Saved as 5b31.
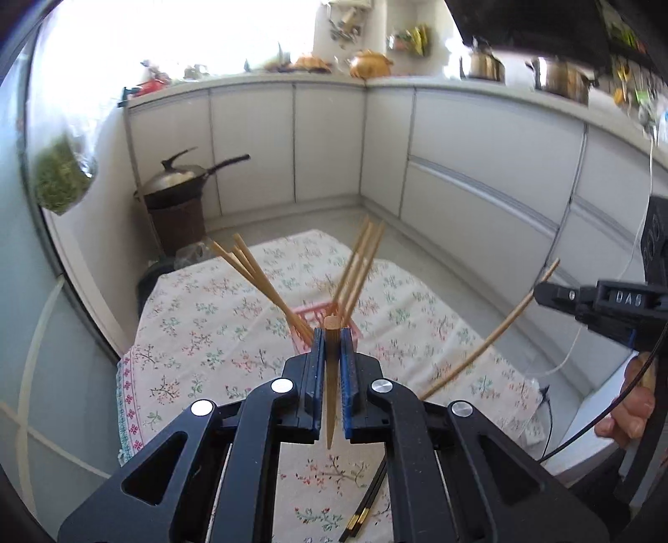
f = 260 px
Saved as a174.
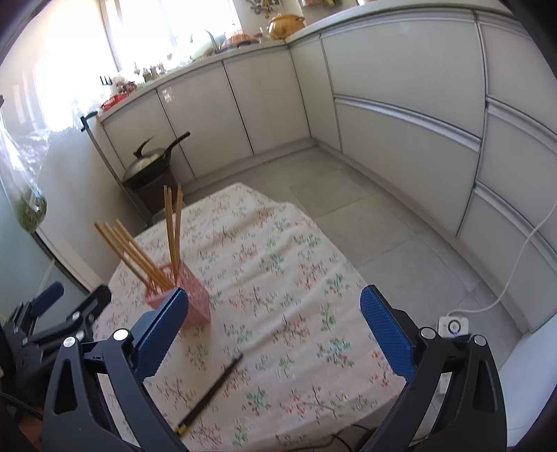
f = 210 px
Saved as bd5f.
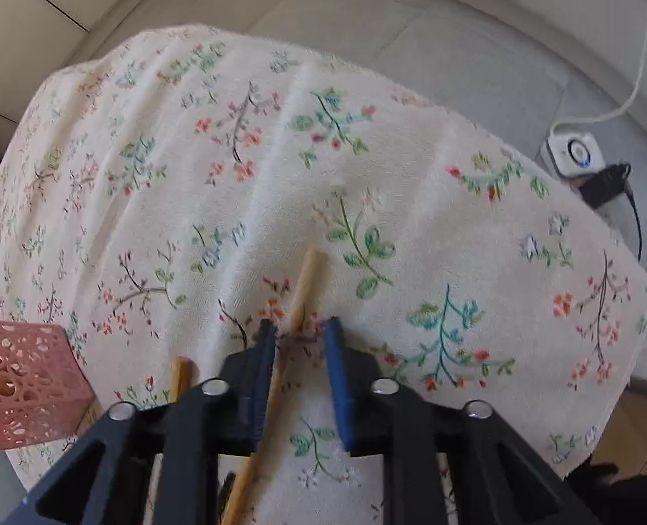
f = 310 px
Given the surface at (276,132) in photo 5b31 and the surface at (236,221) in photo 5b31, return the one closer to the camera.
surface at (276,132) in photo 5b31
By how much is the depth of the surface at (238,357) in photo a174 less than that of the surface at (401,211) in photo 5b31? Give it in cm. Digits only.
93.4
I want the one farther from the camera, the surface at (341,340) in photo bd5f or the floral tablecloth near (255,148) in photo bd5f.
floral tablecloth near (255,148) in photo bd5f
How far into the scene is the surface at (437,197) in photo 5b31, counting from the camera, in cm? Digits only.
96.3
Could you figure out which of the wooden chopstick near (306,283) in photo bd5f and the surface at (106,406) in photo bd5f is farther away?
surface at (106,406) in photo bd5f
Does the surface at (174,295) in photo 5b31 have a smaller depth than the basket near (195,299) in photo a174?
No
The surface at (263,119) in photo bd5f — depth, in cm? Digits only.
14.4
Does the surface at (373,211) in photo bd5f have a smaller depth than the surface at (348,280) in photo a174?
Yes
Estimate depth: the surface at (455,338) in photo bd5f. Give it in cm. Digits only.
11.1
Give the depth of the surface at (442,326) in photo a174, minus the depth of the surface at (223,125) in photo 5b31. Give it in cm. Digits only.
-58.7
